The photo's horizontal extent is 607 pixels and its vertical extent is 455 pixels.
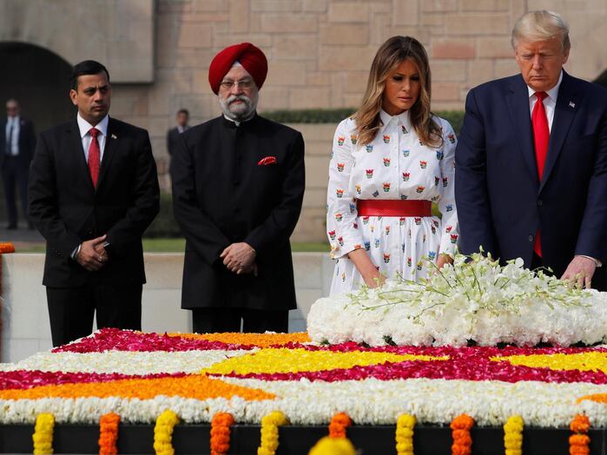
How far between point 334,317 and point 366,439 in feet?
7.58

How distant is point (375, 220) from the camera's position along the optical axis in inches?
424

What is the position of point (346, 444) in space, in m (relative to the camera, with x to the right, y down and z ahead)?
(0.07, 0.34, 3.97)

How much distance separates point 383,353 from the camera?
27.7ft

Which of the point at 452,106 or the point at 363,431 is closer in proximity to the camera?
the point at 363,431

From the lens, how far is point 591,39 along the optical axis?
32.7m

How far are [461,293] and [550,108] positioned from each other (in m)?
1.66

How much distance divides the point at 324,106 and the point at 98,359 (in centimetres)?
2479

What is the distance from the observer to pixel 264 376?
7.72m

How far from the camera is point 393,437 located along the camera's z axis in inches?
263

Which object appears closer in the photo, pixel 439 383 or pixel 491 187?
pixel 439 383

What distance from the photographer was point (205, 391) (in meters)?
7.13

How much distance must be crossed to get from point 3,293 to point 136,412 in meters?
8.65

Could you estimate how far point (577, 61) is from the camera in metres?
32.7

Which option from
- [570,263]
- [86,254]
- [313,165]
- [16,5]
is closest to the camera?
[570,263]

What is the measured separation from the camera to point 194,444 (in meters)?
6.79

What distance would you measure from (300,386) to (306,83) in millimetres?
26216

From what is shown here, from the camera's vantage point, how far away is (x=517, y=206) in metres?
9.90

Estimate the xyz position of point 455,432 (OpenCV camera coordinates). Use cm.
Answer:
(40, 54, 661)

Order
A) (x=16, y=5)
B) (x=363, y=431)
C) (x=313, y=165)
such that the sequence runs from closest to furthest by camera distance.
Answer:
1. (x=363, y=431)
2. (x=313, y=165)
3. (x=16, y=5)

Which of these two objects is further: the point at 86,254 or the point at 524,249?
the point at 86,254

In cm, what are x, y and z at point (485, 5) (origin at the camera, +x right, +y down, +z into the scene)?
(239, -291, 3311)

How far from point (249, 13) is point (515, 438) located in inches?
1074
